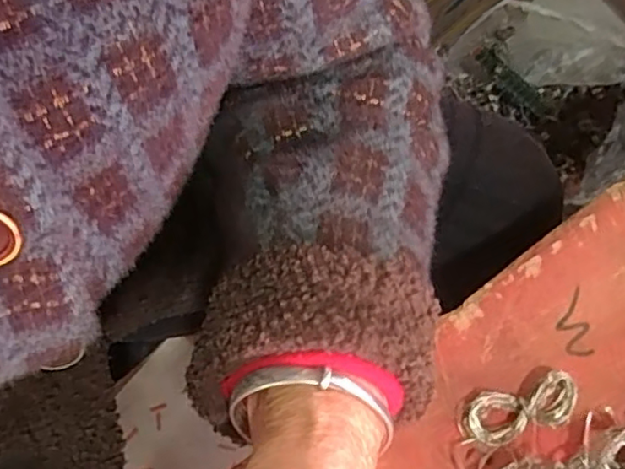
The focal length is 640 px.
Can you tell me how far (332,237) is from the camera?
243 millimetres

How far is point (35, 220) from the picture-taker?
197 mm

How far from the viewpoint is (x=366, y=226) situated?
9.78 inches

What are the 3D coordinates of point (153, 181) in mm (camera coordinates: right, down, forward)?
(-61, -20, 246)

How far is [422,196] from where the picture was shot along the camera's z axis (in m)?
0.276

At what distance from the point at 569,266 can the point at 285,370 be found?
15.2 centimetres

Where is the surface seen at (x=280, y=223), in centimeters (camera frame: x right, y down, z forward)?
(-1.2, -0.4, 25.1)

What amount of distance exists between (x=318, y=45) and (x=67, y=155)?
0.128m

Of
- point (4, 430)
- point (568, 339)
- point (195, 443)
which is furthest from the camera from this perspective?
point (195, 443)

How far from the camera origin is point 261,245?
0.250 meters

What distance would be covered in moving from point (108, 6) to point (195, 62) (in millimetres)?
36

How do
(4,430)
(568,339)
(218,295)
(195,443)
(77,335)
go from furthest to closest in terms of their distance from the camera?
(195,443) → (4,430) → (568,339) → (218,295) → (77,335)

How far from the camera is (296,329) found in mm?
212

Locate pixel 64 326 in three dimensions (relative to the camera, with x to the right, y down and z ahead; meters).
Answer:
(-0.086, 0.032, 0.222)

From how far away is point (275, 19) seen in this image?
0.274 meters

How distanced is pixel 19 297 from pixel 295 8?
0.158 m

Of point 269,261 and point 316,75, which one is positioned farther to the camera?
point 316,75

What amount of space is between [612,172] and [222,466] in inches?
21.81

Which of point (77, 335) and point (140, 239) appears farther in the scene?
point (140, 239)

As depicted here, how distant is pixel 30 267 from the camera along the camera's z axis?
207 mm

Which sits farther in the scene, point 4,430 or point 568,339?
point 4,430

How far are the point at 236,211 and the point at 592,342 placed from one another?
16.5cm

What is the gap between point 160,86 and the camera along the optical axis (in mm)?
216
